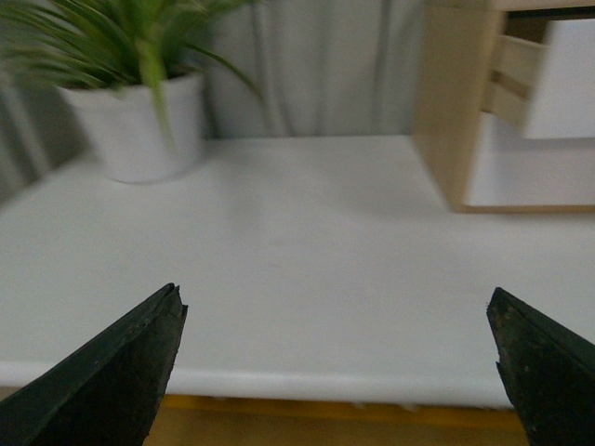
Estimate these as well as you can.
Looking at this photo, would you say the surface at (423,147) is nearer to the camera than the surface at (123,366)? Yes or no?
Answer:
no
Looking at this photo, would you say the surface at (382,90) is nearer to the camera than the surface at (409,280)? Yes or no?
Answer:
no
Looking at this photo, would you say the surface at (311,31) is nearer to the camera than the surface at (142,333)? Yes or no?
Answer:
no
